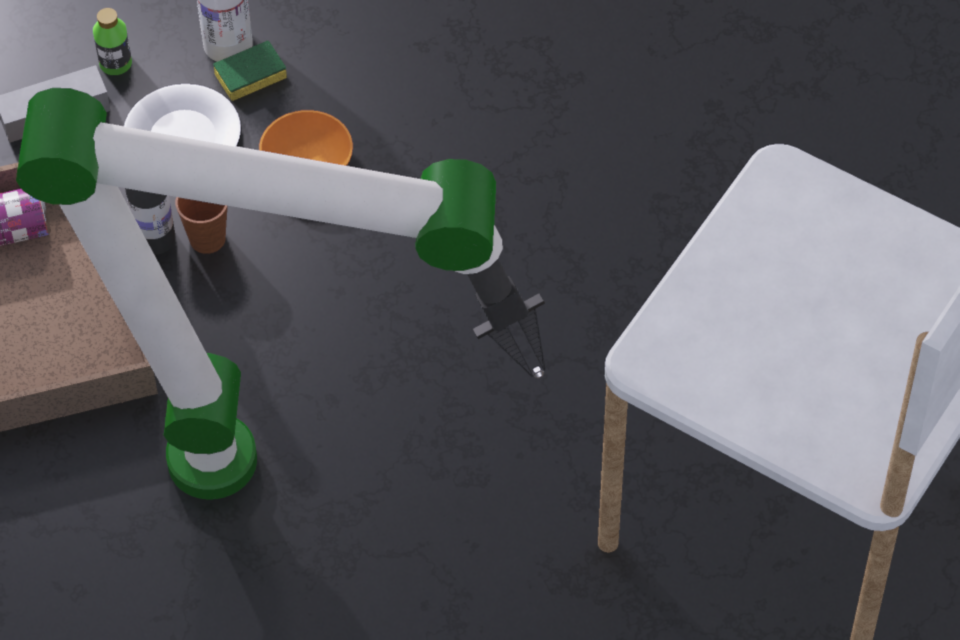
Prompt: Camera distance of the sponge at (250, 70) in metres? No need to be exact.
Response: 4.3

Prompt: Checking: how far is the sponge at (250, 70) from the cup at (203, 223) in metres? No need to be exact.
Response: 0.3

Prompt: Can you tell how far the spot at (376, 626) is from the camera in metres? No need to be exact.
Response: 3.8

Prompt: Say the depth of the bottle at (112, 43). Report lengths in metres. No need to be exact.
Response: 4.3

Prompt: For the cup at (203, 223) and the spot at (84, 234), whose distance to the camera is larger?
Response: cup at (203, 223)

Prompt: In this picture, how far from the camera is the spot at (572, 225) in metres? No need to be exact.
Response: 4.2

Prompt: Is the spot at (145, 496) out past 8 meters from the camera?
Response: No

